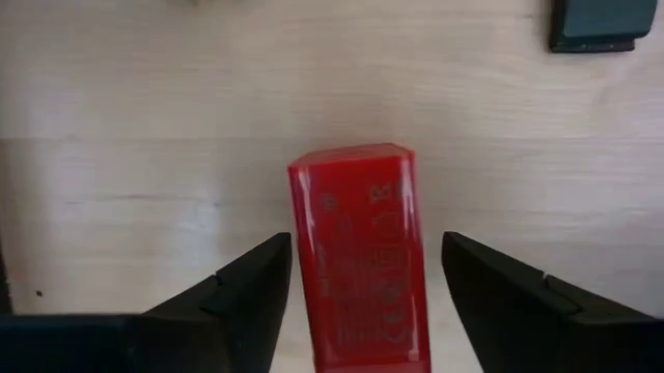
How far is the fingertip position from the red block at 360,254? [metres] Format: JSON
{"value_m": 0.04}
